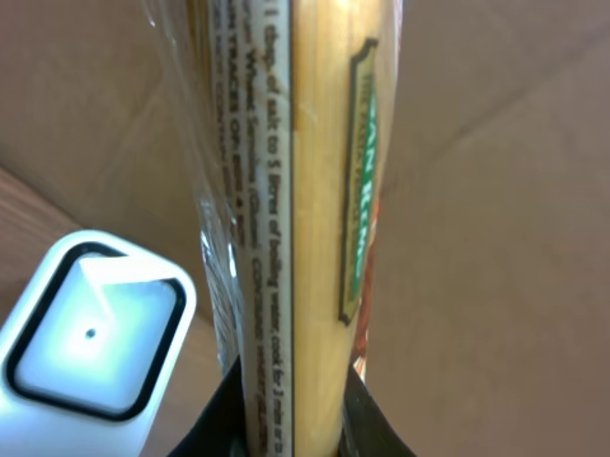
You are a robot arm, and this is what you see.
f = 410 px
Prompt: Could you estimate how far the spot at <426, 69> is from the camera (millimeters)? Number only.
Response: 207

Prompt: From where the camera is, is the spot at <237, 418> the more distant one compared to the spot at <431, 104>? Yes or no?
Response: no

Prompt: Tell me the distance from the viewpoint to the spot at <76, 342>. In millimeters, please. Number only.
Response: 210

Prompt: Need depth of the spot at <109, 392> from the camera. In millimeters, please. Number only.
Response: 212

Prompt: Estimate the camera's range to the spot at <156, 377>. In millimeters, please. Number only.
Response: 228

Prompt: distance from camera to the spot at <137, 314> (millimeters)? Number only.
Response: 232

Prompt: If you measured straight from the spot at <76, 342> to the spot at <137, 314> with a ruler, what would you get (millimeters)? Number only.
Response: 34

